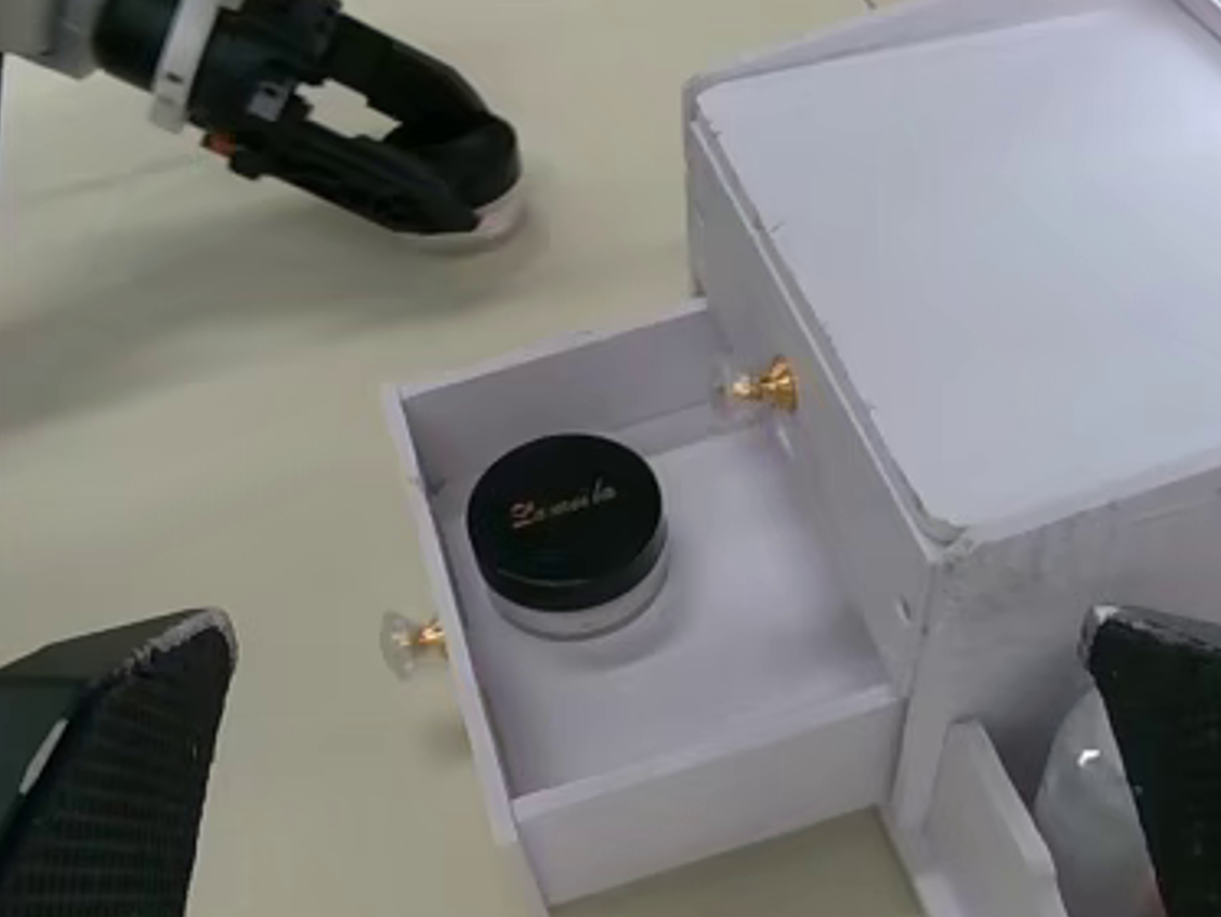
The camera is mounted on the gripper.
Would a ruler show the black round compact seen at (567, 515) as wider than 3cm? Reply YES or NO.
YES
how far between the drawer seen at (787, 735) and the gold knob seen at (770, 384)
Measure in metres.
Approximately 0.081m
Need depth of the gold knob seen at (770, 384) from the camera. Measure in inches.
Approximately 11.9in
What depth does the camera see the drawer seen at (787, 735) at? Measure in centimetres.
Approximately 28.6cm
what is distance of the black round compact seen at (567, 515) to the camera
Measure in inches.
Approximately 13.4in
